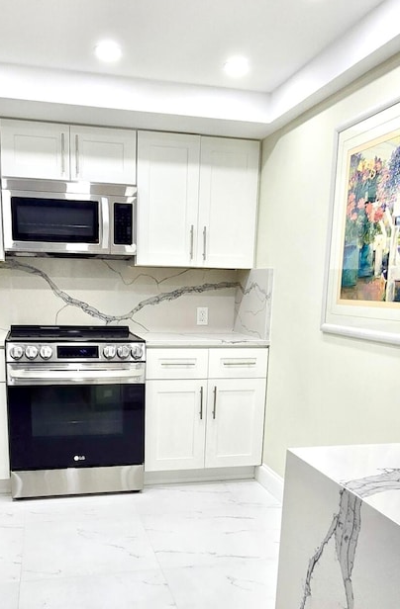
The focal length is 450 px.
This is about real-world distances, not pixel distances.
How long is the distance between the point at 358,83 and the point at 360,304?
1.01 metres

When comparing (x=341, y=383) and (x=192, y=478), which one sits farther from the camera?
(x=192, y=478)

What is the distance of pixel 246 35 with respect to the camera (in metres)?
2.01

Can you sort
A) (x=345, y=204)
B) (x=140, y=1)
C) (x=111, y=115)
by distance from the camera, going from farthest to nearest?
(x=111, y=115) > (x=345, y=204) > (x=140, y=1)

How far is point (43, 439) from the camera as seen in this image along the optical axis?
8.46 feet

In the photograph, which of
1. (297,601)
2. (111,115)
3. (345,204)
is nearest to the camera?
(297,601)

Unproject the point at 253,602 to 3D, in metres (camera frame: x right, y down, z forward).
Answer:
(0.22, 1.23, 1.86)

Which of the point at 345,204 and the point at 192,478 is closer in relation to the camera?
the point at 345,204

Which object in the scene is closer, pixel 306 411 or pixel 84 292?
pixel 306 411

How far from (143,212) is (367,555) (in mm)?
2410

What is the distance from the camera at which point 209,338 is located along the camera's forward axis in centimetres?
293

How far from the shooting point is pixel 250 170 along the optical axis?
301 centimetres

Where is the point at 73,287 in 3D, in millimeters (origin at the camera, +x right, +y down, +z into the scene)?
(-894, -124, 3100)

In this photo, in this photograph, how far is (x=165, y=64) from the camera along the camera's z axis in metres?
2.30

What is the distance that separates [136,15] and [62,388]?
1.93 m

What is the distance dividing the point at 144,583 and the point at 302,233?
190cm

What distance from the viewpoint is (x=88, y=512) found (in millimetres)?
2513

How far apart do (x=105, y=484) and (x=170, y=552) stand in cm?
71

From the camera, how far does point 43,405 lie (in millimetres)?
2555

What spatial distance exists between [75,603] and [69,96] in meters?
2.43

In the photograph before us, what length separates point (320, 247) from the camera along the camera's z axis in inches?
93.0

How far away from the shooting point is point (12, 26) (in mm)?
1913

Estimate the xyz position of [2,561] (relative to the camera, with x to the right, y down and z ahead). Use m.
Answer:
(-0.92, 1.19, 2.03)
